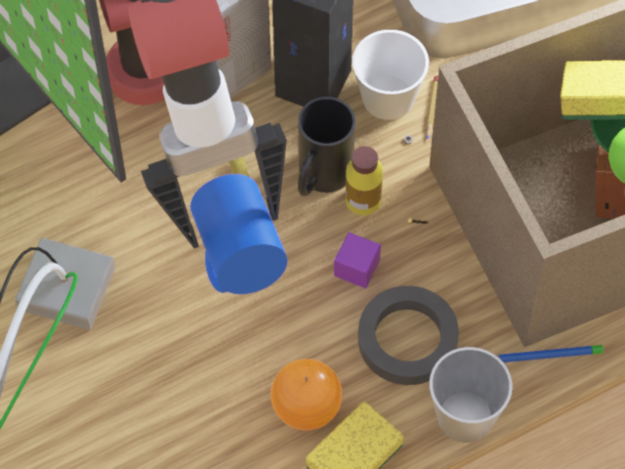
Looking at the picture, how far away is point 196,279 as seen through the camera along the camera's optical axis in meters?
2.299

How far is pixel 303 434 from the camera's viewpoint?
2.208m

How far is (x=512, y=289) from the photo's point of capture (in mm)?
2219

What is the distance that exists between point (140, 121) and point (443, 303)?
17.46 inches

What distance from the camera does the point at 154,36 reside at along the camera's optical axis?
5.717 feet

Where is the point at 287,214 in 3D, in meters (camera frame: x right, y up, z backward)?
(-0.030, 0.024, -2.340)

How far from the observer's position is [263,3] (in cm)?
230.1

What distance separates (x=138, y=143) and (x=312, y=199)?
224 mm

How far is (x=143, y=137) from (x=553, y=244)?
0.572m

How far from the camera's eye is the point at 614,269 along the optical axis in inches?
85.40

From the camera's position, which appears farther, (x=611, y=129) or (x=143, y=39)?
(x=611, y=129)

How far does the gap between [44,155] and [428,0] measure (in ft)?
1.703

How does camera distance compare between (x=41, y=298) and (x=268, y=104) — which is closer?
(x=41, y=298)

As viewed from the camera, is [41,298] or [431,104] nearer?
[41,298]

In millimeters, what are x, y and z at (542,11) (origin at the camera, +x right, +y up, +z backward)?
(281, 273, -2415)

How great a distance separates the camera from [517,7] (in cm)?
238.9

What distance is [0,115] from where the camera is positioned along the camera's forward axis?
7.851 feet
